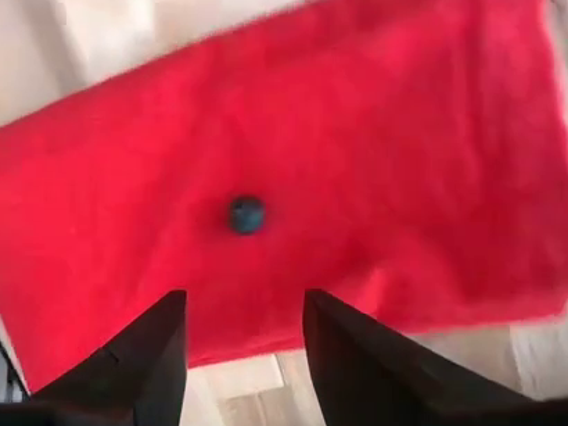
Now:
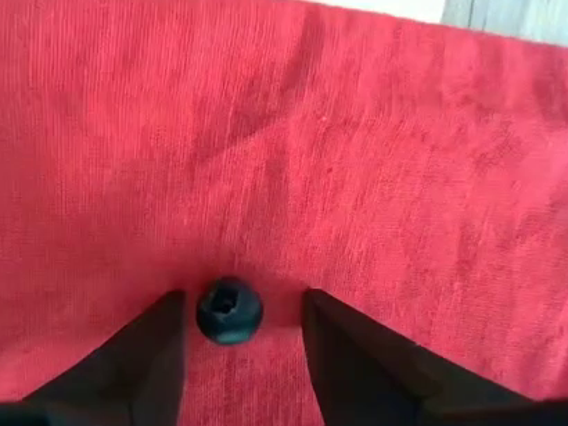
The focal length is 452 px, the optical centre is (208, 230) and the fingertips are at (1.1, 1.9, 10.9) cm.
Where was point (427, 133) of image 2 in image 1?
[304, 72]
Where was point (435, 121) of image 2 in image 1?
[306, 63]
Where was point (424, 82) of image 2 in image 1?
[290, 45]
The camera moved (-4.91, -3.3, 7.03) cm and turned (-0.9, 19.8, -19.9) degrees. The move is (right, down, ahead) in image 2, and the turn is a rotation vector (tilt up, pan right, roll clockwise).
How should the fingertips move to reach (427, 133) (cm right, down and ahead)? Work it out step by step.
Match in image 1: (304, 72)
Lens distortion: small
Without the rotation = (304, 72) rotated by (0.9, -19.8, 19.9) degrees = (197, 84)
Parallax in x = 197 - 427 = -230 px
Pixels from centre = 197 - 208 = -11 px
Depth = (focal length * move right - pixels from centre * move ahead) / parallax = (452 * (-4.91) - (-11) * 7.03) / (-230) = (-2219.32 - (-77.33)) / (-230) = -2141.99 / (-230) = 9.3 cm
Right of the camera = (x - centre x) * depth / focal length = (427 - 208) * 9.3 / 452 = 4.5 cm
Down from the camera = (y - centre y) * depth / focal length = (133 - 230) * 9.3 / 452 = -2.0 cm
From the fingertips = (right, down, depth) - fingertips = (4.5, -2.0, 9.3) - (1.1, 1.9, 10.9) = (3.4, -3.9, -1.6) cm
Between the fingers? no
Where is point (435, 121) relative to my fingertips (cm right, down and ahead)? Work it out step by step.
Match in image 1: (306, 63)
Lens distortion: small
Without the rotation = (306, 63) rotated by (0.9, -19.8, 19.9) degrees = (202, 77)
Parallax in x = 202 - 435 = -233 px
Pixels from centre = 202 - 208 = -6 px
Depth = (focal length * move right - pixels from centre * move ahead) / parallax = (452 * (-4.91) - (-6) * 7.03) / (-233) = (-2219.32 - (-42.18)) / (-233) = -2177.14 / (-233) = 9.3 cm
Right of the camera = (x - centre x) * depth / focal length = (435 - 208) * 9.3 / 452 = 4.7 cm
Down from the camera = (y - centre y) * depth / focal length = (121 - 230) * 9.3 / 452 = -2.2 cm
From the fingertips = (right, down, depth) - fingertips = (4.7, -2.2, 9.3) - (1.1, 1.9, 10.9) = (3.6, -4.1, -1.6) cm
Between the fingers? no
